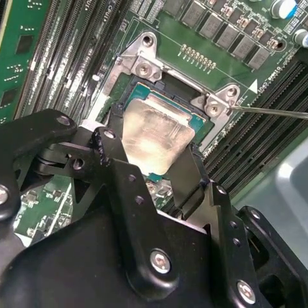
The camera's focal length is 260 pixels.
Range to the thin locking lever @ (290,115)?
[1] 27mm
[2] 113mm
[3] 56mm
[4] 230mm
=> [2]
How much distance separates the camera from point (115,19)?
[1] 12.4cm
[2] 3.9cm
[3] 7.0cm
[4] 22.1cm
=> [1]
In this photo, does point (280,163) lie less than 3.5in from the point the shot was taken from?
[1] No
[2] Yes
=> [1]
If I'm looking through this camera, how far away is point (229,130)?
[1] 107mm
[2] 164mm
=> [2]
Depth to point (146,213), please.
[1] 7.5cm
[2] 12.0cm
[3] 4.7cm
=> [1]
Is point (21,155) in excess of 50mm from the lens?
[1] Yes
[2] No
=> [1]
